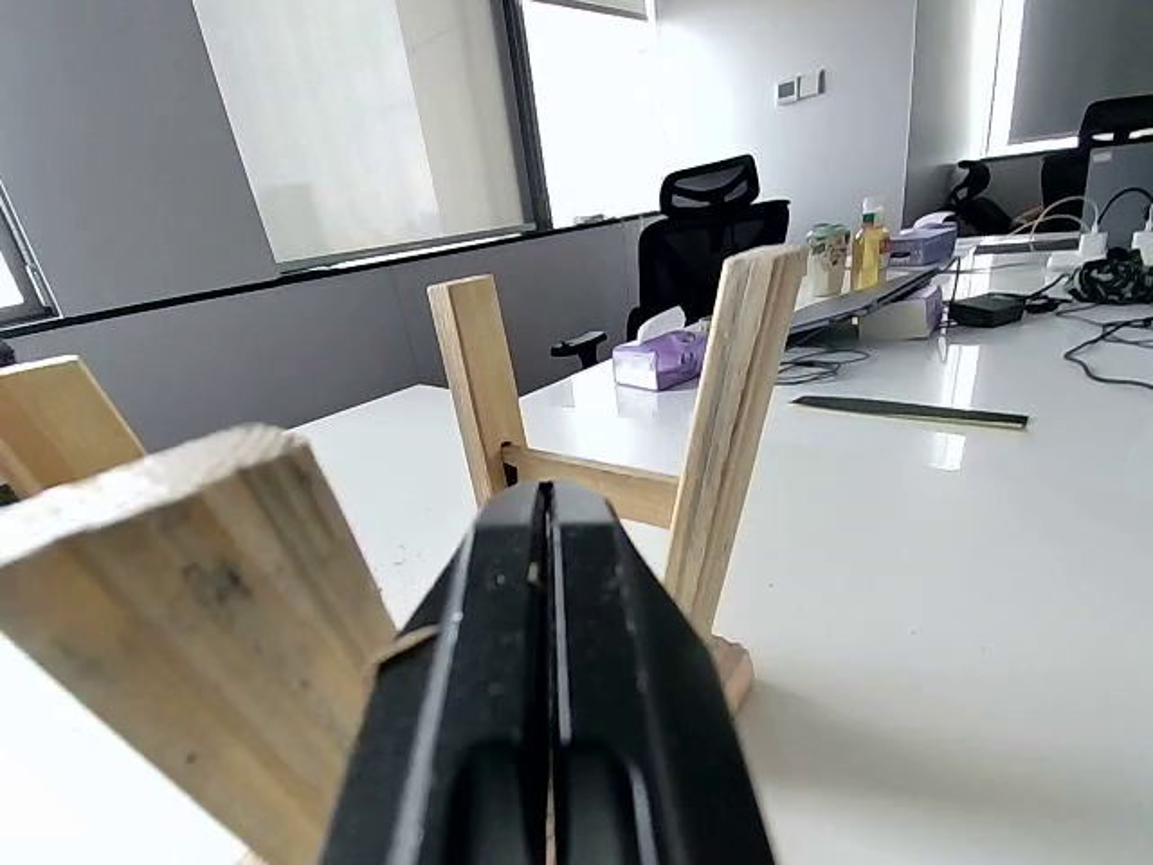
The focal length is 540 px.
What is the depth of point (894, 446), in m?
0.529
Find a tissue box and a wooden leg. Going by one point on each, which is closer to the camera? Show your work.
Tissue box: pixel (662, 361), depth ≈ 78.5 cm
Wooden leg: pixel (762, 278), depth ≈ 19.2 cm
Compare the depths: 19.2 < 78.5
Closer to the camera: wooden leg
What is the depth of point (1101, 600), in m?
0.314
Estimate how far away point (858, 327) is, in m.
0.870
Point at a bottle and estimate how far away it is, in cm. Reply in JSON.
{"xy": [871, 244], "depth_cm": 108.1}
